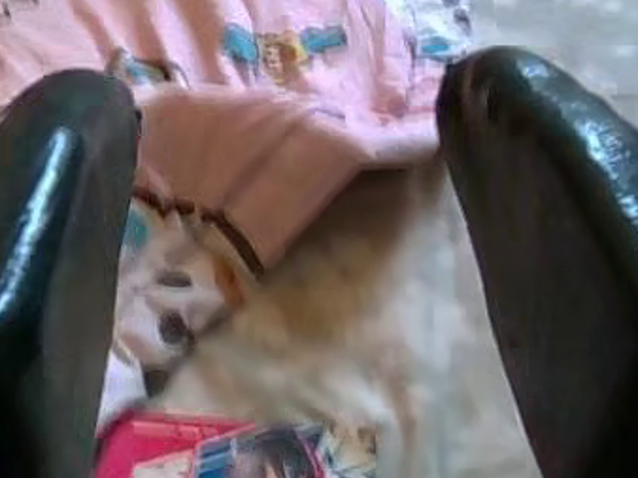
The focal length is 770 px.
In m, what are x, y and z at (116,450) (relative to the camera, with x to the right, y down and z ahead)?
(-0.110, 0.113, 0.410)

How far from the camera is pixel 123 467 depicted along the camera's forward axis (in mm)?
405

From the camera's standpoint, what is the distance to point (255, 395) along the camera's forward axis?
1.462 feet

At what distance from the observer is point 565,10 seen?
76.4 centimetres

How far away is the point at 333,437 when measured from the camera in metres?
0.42

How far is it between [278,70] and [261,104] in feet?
0.56

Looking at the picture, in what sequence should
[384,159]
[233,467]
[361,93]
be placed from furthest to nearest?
[361,93] → [384,159] → [233,467]

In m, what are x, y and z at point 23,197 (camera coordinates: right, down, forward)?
(-0.025, -0.003, 0.063)

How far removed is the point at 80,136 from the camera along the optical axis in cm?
7.2

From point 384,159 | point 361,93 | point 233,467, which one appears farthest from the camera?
point 361,93

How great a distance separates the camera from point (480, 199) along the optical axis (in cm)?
9.2

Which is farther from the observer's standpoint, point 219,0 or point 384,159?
point 219,0

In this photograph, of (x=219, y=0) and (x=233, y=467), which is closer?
(x=233, y=467)

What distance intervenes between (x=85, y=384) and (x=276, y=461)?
13.89 inches

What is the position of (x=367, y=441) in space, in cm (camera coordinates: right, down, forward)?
(2.5, 11.0, 42.6)

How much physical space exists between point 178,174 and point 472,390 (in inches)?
8.90

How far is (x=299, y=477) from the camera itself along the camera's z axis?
40.8cm

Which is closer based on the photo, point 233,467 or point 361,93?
point 233,467

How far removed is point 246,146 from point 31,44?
0.28 metres

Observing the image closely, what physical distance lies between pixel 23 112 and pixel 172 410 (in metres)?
0.38

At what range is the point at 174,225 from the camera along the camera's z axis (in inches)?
19.18

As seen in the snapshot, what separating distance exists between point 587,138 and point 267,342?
1.347 ft

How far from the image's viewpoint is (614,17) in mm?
755
